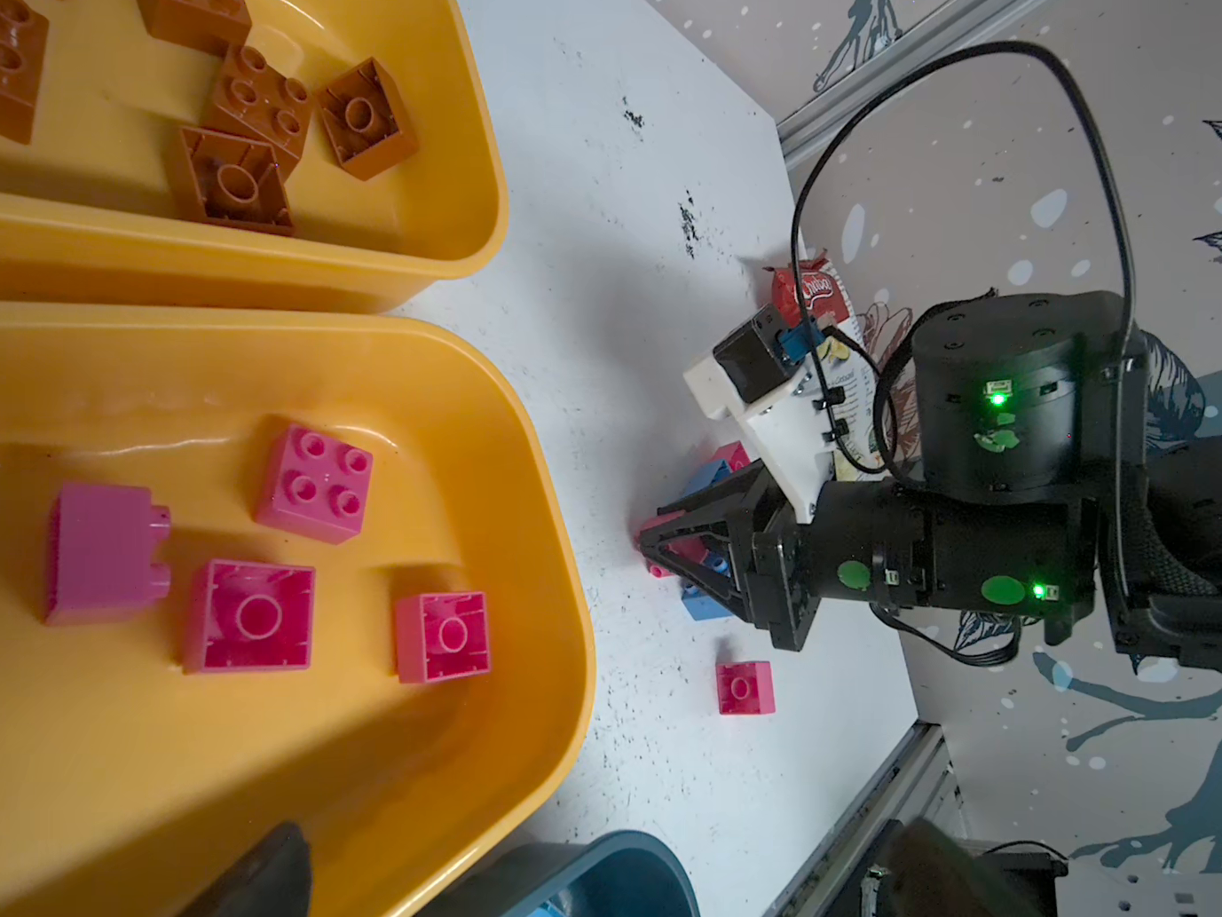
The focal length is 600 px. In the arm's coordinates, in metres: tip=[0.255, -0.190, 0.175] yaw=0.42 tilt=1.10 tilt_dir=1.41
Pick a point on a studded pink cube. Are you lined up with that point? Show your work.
Studded pink cube: pixel (315, 472)
Going straight down, the gripper lands at: (245, 804)
Offset right in the picture ≈ -0.003 m
Offset up in the picture ≈ 0.103 m
Picture right, in the arm's axes = (cos(yaw), sin(yaw)) = (cos(0.42), sin(0.42)) = (0.913, 0.408)
Picture up, in the arm's axes = (-sin(yaw), cos(yaw)) = (-0.408, 0.913)
Move = offset right × picture right + offset up × picture up = -0.003 × (0.913, 0.408) + 0.103 × (-0.408, 0.913) = (-0.045, 0.093) m
New position = tip + move = (0.255, -0.190) + (-0.045, 0.093) = (0.210, -0.097) m
Distance to move = √((-0.045)² + 0.093²) = 0.103 m
Lined up (within 0.02 m)? 0.103 ≥ 0.02, so no
